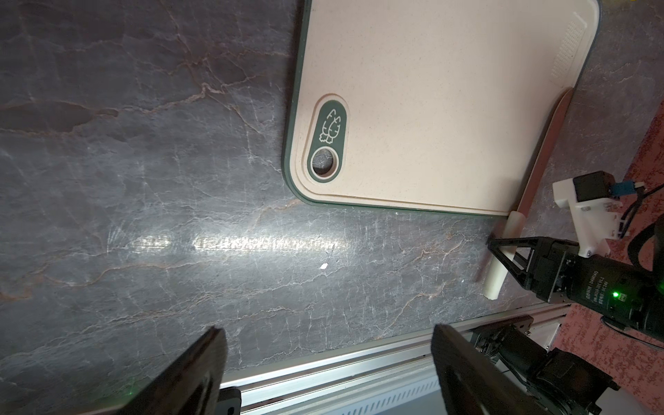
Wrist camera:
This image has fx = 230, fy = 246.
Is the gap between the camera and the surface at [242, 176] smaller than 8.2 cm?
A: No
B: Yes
A
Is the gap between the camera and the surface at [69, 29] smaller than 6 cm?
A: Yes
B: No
B
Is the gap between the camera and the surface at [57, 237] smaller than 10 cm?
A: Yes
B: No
B
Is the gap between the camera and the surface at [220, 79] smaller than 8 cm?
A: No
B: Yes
A
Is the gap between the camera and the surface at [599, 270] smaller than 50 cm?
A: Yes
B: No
A
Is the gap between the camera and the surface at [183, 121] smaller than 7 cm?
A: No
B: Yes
A
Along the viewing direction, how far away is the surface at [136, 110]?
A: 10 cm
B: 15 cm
B
